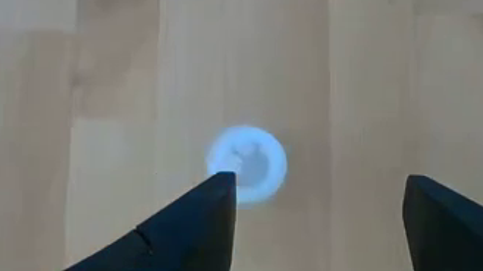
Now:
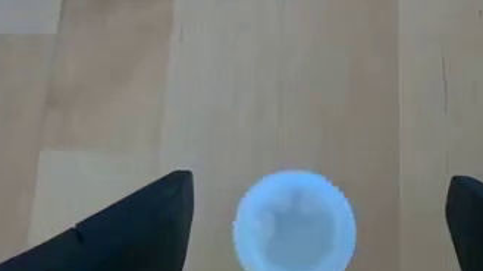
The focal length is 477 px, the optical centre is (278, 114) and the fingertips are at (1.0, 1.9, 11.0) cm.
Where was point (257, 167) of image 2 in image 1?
[225, 124]
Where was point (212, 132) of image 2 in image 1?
[194, 101]
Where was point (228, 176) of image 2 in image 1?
[205, 132]
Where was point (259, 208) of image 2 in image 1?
[222, 151]
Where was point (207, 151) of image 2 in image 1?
[192, 115]
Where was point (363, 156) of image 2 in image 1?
[298, 113]
